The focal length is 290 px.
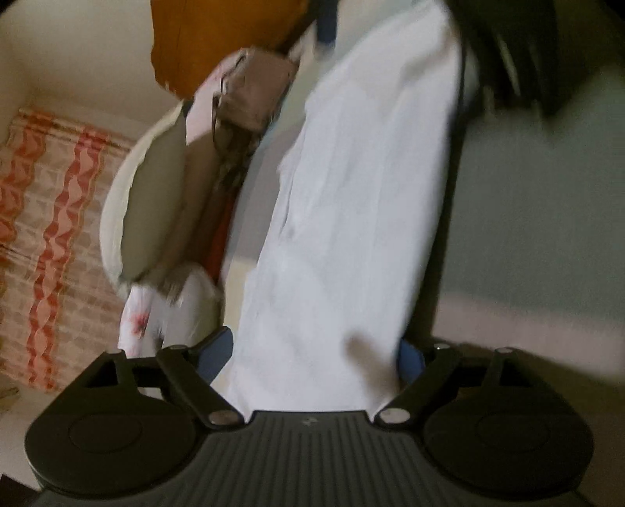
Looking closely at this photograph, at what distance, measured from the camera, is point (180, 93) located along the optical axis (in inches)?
53.85

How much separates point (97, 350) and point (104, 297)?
18.18 inches

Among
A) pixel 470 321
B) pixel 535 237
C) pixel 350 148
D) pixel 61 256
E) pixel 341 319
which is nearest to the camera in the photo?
pixel 535 237

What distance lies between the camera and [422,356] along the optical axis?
10.2 centimetres

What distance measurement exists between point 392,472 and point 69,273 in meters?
2.588

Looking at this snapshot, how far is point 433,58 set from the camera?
0.164m

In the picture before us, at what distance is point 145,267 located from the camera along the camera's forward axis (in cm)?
57.5

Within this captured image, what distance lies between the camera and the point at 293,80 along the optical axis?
0.574 m

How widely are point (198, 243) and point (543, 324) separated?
27.55 inches

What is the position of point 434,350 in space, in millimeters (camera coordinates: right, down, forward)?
(48, 35, 101)

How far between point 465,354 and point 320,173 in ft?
0.681

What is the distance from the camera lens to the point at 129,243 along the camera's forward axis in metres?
0.483

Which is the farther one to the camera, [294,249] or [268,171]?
[268,171]

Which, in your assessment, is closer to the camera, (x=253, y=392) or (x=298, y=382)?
(x=298, y=382)

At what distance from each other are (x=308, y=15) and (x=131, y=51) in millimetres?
1238

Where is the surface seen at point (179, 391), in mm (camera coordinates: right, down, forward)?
(-37, 37, 71)

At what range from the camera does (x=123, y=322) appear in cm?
66.6

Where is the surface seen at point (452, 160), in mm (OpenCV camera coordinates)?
(83, -58, 147)

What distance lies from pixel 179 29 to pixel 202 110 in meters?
0.608

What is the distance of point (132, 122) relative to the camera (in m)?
1.995

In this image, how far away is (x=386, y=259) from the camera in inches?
6.48

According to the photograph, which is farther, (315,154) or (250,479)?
(315,154)

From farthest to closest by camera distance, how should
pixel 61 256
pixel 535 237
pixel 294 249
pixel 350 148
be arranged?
pixel 61 256, pixel 294 249, pixel 350 148, pixel 535 237
